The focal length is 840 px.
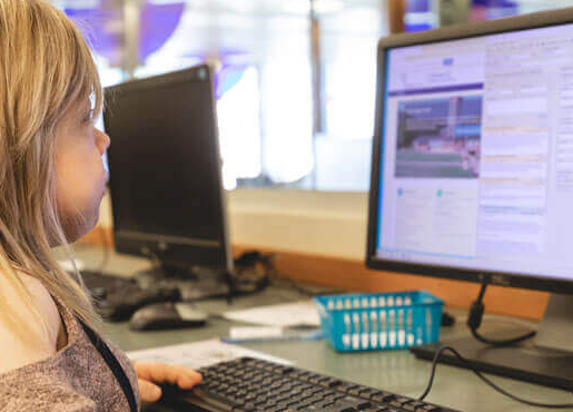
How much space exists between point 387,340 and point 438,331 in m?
0.10

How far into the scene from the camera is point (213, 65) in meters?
1.67

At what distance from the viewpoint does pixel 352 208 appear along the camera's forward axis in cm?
196

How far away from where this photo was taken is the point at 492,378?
107cm

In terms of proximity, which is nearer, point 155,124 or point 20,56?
point 20,56

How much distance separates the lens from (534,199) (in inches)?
42.6

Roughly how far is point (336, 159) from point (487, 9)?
0.50 metres

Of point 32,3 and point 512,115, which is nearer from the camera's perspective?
point 32,3

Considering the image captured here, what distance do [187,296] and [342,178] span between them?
1.76ft

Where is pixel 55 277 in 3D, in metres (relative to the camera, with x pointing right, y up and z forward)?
(-0.21, -0.06, 0.74)

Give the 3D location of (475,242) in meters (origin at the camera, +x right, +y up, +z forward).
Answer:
(0.26, -0.05, 1.16)

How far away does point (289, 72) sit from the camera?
2327 mm

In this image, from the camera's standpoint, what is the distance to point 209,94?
5.44ft

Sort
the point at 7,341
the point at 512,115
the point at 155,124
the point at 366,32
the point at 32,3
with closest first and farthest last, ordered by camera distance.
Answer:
the point at 7,341, the point at 32,3, the point at 512,115, the point at 155,124, the point at 366,32

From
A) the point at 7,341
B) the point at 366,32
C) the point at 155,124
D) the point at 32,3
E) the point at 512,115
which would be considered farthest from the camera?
the point at 366,32

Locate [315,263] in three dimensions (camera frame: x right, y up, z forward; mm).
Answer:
(65, -129, 1886)

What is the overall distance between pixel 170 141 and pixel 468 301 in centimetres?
72

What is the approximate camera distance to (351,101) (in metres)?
2.17

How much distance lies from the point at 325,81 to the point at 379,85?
95 cm

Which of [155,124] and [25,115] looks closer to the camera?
[25,115]

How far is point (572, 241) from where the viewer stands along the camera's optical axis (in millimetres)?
1038

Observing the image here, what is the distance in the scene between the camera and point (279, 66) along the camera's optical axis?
237cm

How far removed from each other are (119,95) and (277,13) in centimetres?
61
